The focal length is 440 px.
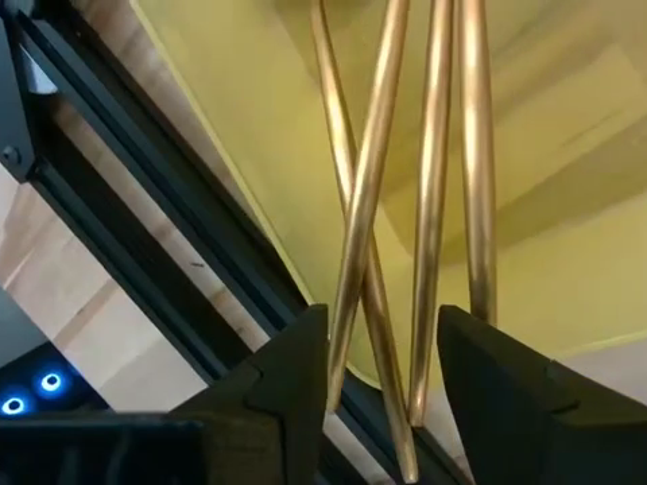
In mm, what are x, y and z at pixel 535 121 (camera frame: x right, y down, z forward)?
(73, -42, 147)

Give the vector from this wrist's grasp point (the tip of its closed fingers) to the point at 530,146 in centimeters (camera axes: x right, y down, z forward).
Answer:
(5.8, -5.4, 4.2)

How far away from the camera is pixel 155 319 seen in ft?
0.732

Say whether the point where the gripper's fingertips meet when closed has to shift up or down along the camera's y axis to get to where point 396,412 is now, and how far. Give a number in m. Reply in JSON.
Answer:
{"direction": "down", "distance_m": 0.030}

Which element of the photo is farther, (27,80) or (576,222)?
(27,80)

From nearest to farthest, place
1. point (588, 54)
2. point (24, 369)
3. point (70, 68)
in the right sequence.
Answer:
point (588, 54) → point (70, 68) → point (24, 369)

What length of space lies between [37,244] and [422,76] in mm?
241

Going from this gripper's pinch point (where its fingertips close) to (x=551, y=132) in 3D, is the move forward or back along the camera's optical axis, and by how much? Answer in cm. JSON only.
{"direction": "forward", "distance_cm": 3.8}

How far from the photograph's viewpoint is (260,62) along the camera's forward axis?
0.170 metres

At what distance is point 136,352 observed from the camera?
269mm

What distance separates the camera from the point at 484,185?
0.332ft

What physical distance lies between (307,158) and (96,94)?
0.309 feet

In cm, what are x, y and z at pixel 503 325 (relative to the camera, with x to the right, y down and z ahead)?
(7.5, 3.5, 17.8)

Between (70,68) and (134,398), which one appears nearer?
(70,68)

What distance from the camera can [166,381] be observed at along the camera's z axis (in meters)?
0.269

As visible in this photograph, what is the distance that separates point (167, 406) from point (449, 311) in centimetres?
23.5

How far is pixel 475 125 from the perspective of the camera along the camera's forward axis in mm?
101

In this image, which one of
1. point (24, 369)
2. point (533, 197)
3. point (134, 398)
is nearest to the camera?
point (533, 197)

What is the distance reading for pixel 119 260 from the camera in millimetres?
219

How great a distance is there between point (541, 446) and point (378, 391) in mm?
145

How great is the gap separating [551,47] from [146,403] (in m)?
0.291

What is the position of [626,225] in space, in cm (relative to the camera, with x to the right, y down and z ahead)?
(10.7, -0.6, 14.8)

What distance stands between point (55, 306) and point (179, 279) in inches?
4.37

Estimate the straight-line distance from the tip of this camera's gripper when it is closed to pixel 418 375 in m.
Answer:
0.022

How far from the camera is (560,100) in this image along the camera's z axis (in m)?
0.142

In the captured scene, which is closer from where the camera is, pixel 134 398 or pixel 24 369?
pixel 134 398

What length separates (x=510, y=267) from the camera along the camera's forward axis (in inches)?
6.63
